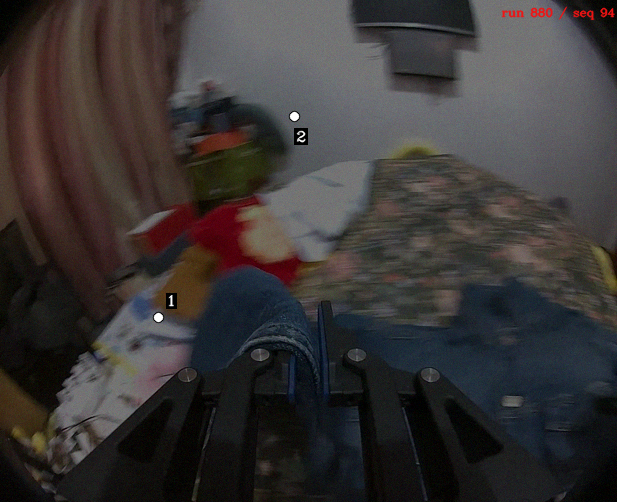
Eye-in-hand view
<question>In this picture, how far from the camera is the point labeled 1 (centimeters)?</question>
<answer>49.8 cm.</answer>
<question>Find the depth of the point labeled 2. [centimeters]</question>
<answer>It's about 142.2 cm away.</answer>
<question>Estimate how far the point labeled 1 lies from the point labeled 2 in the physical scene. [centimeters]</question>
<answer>I get 144.1 cm.</answer>
